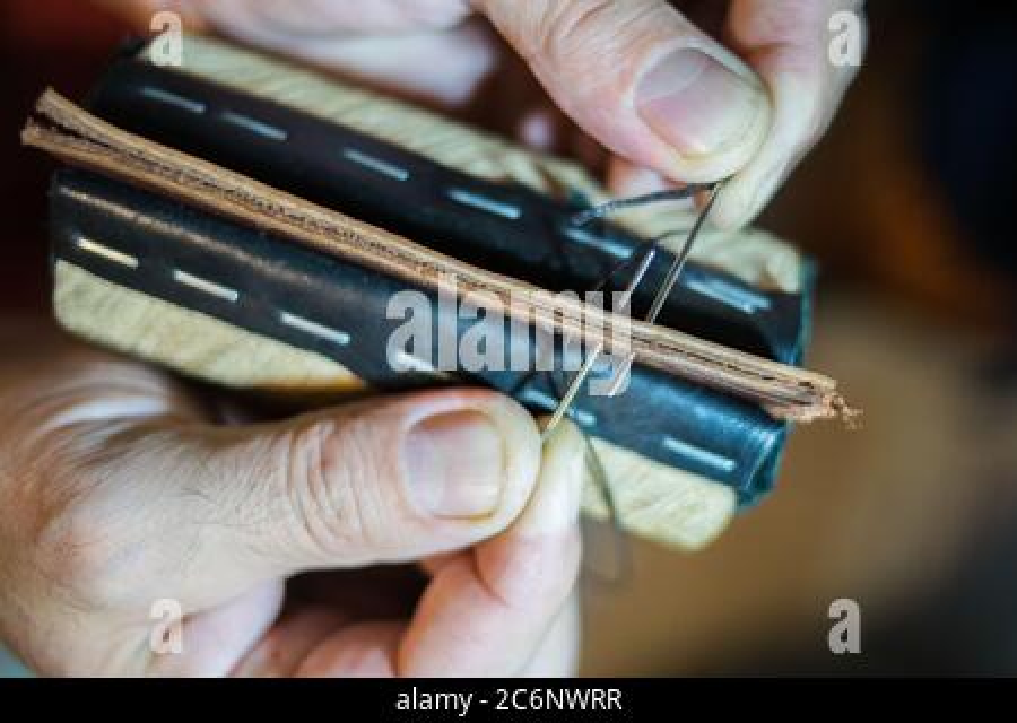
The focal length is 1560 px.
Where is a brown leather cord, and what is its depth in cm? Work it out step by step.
Position in the image: (416, 260)
Endpoints: (30, 125), (844, 416)
Size in pixels = √((844 − 30)² + (416 − 125)²) = 864 px
Real size ≈ 11.8 cm
Distance from the camera = focal length × real size / size in pixels = 1560 × 11.8 / 864 = 21.3 cm
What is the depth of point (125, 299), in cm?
23.6
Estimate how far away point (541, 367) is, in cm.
22.4
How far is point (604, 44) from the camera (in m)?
0.24
